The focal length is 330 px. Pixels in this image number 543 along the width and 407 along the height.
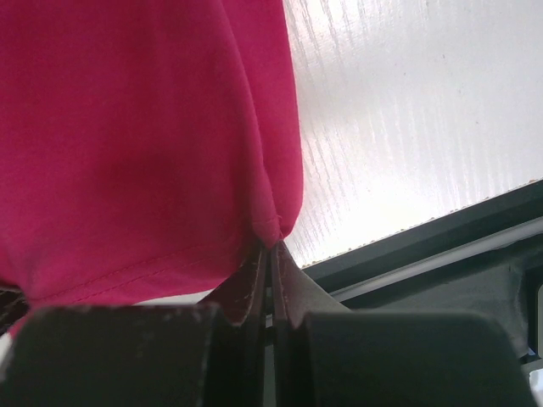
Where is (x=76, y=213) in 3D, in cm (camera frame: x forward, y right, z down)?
(12.9, -7.7, 0.2)

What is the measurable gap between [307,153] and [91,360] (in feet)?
0.364

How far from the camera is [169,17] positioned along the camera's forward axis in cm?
10.2

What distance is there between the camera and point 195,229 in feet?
0.445

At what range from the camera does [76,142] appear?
0.385ft

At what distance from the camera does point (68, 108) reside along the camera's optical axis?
4.41 inches

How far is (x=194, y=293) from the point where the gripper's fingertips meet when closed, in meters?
0.042

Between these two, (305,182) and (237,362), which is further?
(305,182)

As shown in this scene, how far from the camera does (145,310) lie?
34 millimetres

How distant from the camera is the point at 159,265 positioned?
142 mm

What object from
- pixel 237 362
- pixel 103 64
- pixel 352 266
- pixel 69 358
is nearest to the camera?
pixel 69 358

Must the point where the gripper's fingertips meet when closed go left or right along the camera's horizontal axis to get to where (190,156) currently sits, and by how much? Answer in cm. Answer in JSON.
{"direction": "left", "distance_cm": 2.9}

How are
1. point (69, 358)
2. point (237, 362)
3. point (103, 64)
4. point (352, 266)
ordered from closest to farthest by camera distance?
1. point (69, 358)
2. point (237, 362)
3. point (103, 64)
4. point (352, 266)

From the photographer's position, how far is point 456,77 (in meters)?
0.122

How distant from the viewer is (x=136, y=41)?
105 millimetres

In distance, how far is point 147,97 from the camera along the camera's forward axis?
0.370 feet

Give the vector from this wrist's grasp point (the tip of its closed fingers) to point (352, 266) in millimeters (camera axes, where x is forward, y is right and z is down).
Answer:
(12, 40, 11)

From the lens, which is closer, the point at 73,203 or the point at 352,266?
the point at 73,203

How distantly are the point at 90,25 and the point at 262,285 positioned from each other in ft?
0.312

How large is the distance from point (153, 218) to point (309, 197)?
2.53 inches

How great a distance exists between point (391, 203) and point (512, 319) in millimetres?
114

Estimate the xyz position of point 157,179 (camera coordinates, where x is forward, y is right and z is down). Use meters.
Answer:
(0.126, -0.044, -0.011)

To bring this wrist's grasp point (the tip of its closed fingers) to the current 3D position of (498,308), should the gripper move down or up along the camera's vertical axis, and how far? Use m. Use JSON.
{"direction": "down", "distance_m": 0.038}

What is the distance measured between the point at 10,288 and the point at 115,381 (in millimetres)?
154

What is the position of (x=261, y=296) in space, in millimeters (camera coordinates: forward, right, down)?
(86, -3, 23)

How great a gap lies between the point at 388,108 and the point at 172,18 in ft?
0.267
